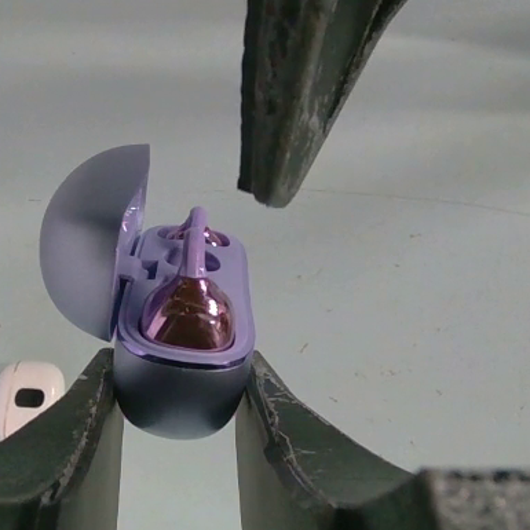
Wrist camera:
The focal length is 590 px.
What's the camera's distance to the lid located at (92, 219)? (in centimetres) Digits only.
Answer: 11.3
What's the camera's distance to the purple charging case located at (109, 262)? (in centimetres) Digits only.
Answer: 10.9
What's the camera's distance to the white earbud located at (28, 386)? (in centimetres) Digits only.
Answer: 37.2
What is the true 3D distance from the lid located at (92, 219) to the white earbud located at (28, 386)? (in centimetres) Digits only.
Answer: 28.3
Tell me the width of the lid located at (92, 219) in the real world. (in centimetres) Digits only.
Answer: 1.8
